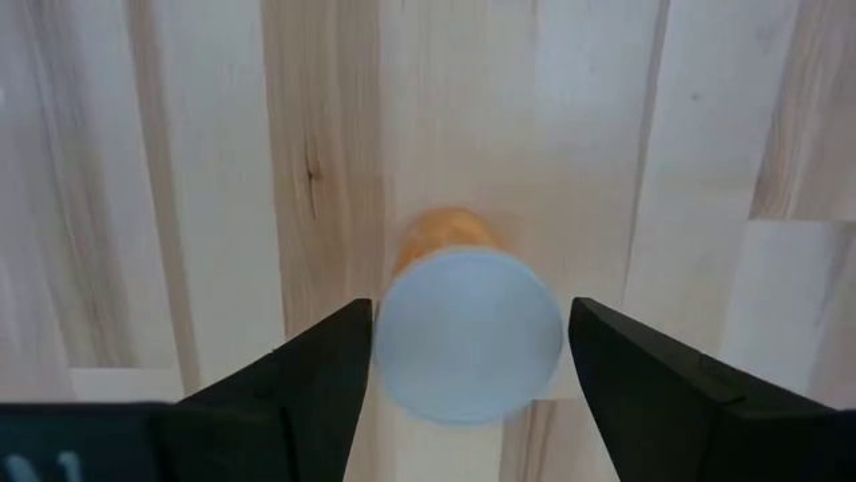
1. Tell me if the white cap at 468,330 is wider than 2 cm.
yes
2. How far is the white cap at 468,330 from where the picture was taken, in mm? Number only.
101
